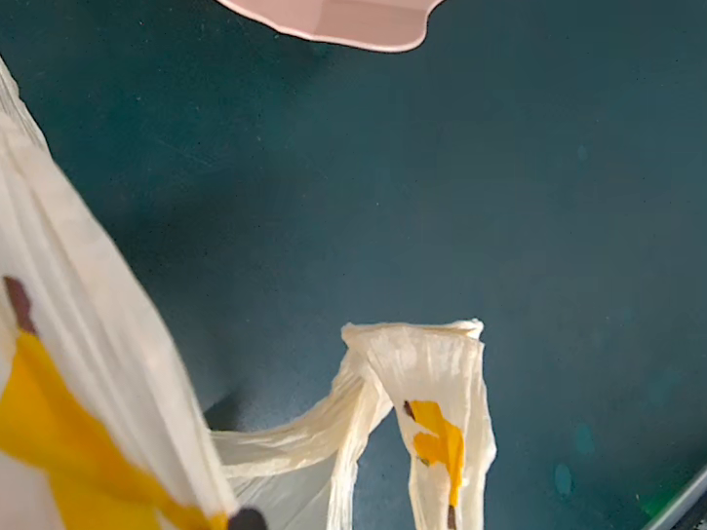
### Along the viewing direction, how far away is the spot at pixel [608, 367], in m?
about 0.467 m

### Estimate depth: the spot at pixel [176, 499]. Report lengths in m.
about 0.090 m

### depth of the spot at pixel [617, 193]
Report lengths in m.
about 0.487 m

### Which is closer: the spot at pixel [238, 231], the spot at pixel [437, 520]?
the spot at pixel [437, 520]

### What's nearer the camera in this picture, the spot at pixel [636, 442] or the spot at pixel [458, 458]?
the spot at pixel [458, 458]

